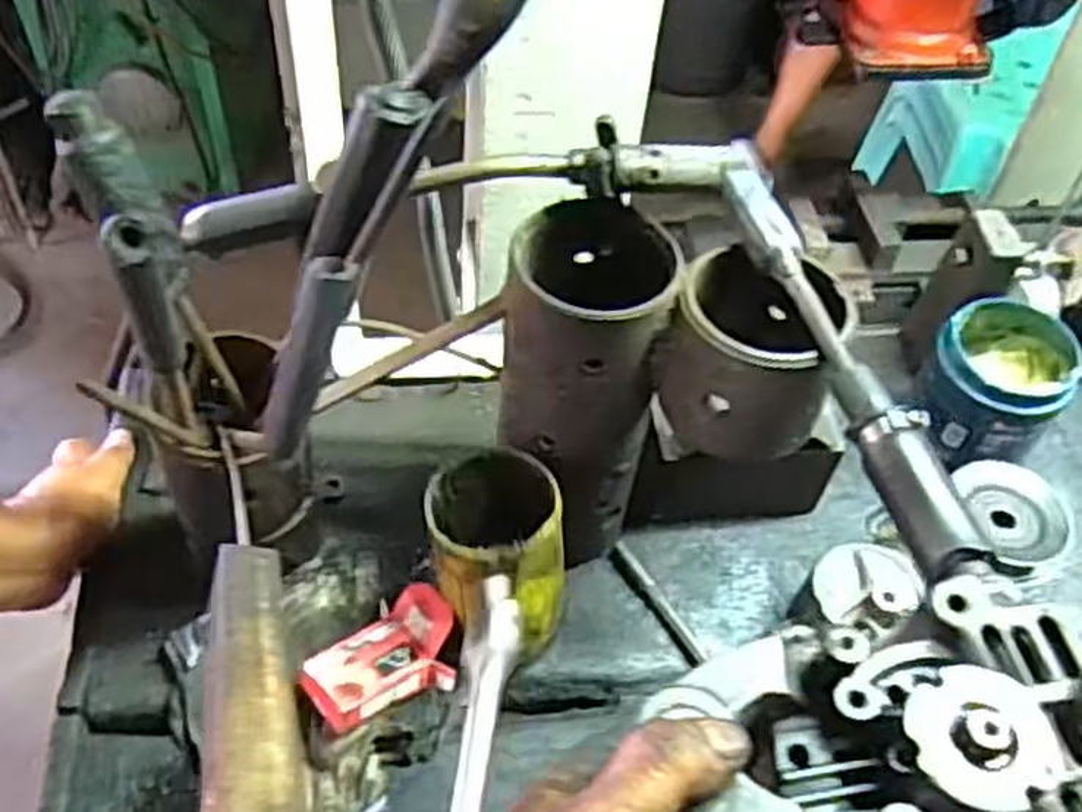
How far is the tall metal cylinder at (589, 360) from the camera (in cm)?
59.7
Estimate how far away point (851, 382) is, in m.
0.468
